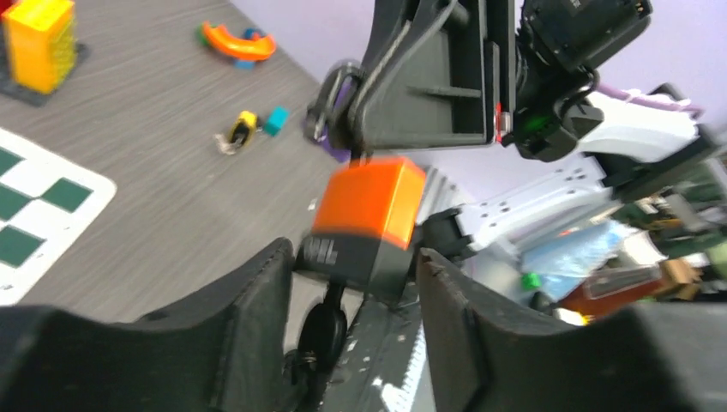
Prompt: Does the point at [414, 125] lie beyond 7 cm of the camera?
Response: yes

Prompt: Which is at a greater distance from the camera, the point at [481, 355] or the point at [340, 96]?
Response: point at [340, 96]

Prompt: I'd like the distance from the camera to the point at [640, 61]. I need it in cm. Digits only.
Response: 61.4

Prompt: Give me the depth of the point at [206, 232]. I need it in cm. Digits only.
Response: 48.8

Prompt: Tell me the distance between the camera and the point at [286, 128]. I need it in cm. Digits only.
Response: 67.6

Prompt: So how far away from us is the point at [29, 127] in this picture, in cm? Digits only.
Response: 43.0

